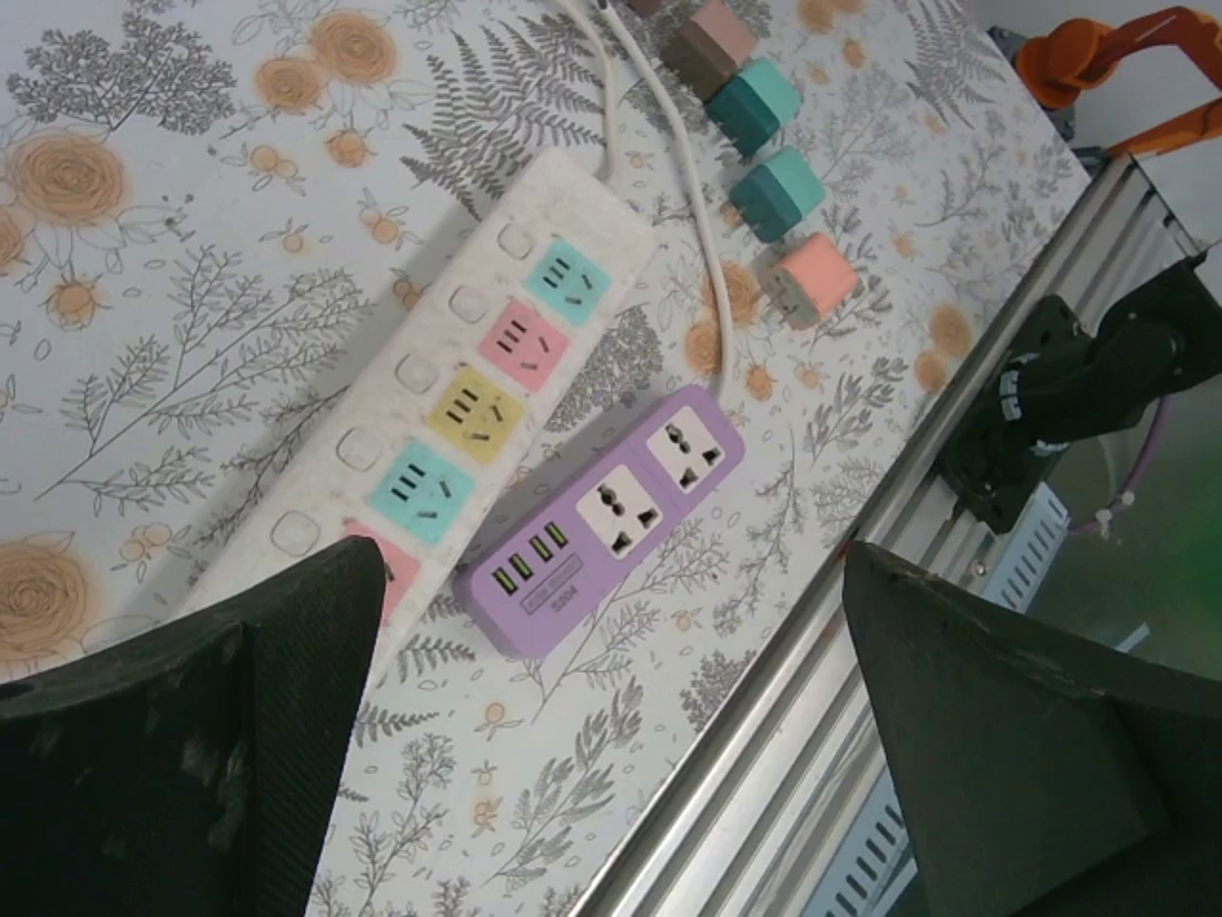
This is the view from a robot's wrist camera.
**The teal plug at column 757, row 104 and the purple power strip at column 579, row 545: which is further from the camera?**
Farther: the teal plug

**Is the purple power strip at column 579, row 545 small enough across to fit a 10 cm opening?**
Yep.

**Would the teal plug at column 757, row 104 go between two walls 3 cm apart?**
Nope.

**Tell me how far into the scene the white power strip at column 413, row 457 sits, measured from the camera.**
31.6 cm or so.

